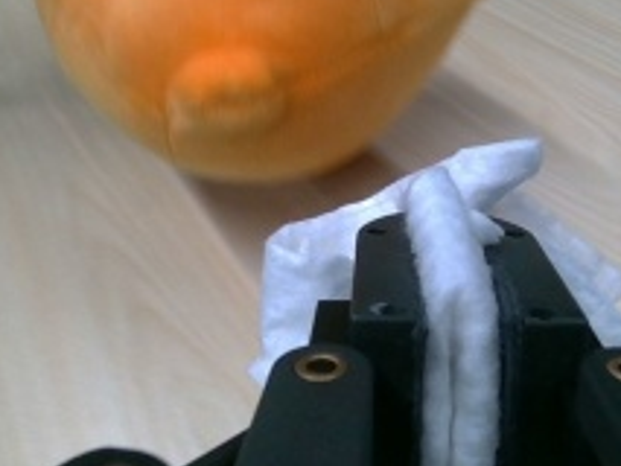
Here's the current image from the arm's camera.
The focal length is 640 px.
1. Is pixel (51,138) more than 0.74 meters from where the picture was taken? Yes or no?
no
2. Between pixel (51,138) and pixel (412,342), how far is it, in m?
0.294
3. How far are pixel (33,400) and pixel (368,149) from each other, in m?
0.154
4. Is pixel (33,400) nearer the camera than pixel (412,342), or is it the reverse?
pixel (412,342)
